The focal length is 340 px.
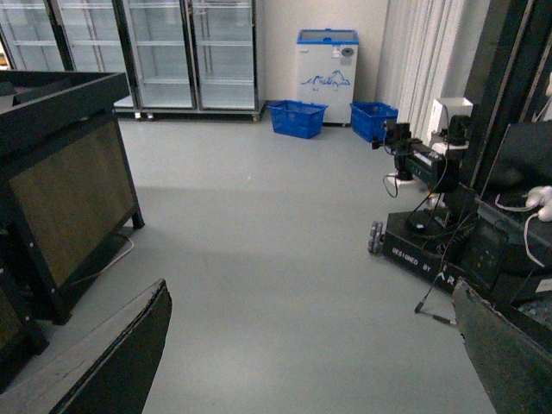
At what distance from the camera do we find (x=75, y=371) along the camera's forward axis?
0.212 ft

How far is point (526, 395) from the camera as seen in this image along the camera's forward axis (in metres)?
0.074

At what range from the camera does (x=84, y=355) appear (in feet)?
0.225

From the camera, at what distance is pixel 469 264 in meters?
1.203

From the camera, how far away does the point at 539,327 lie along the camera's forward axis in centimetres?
7.6

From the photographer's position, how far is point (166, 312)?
96 mm

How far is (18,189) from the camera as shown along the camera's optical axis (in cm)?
101.3

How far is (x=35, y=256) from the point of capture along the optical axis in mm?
1086

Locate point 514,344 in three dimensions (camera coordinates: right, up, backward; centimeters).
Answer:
(5.3, -3.0, -7.6)

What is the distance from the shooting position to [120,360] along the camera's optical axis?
7.3 centimetres
